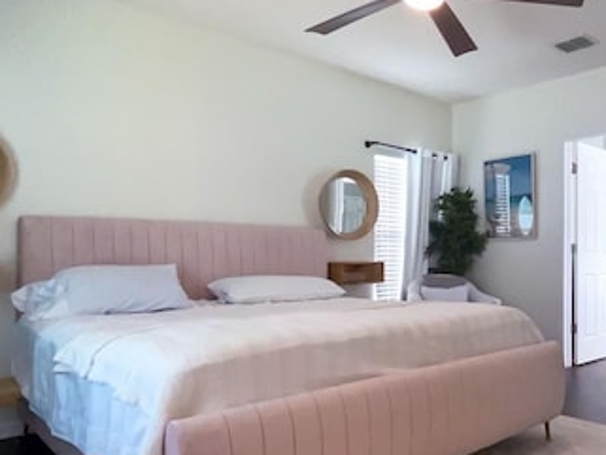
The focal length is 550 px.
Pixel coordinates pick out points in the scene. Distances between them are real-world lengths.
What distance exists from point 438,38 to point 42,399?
3298mm

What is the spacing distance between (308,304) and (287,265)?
0.96m

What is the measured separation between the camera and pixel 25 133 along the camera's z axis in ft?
11.5

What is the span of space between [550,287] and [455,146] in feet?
5.99

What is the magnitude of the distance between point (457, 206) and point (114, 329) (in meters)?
3.75

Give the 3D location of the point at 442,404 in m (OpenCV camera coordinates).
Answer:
(0.61, 0.76, 2.34)

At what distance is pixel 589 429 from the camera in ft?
10.2

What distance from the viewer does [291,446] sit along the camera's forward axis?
188 cm

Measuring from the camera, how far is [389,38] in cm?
403

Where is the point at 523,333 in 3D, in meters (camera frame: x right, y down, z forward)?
(1.22, 0.58, 2.90)

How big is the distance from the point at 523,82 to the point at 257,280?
3129 mm

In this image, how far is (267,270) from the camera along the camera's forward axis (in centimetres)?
428

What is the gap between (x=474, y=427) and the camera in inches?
97.7

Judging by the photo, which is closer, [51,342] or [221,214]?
[51,342]

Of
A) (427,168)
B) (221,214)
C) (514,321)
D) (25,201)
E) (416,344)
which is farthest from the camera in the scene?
(427,168)

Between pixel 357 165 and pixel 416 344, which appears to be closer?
pixel 416 344

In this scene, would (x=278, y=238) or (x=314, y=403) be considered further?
(x=278, y=238)

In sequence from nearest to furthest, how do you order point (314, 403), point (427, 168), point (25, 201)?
point (314, 403) < point (25, 201) < point (427, 168)

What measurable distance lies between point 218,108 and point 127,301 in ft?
5.56

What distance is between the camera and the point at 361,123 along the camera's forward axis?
502cm

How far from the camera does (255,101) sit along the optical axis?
14.5 feet

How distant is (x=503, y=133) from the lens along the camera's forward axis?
17.3 ft

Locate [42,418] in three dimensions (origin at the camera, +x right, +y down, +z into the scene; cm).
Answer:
(-116, 86, 279)
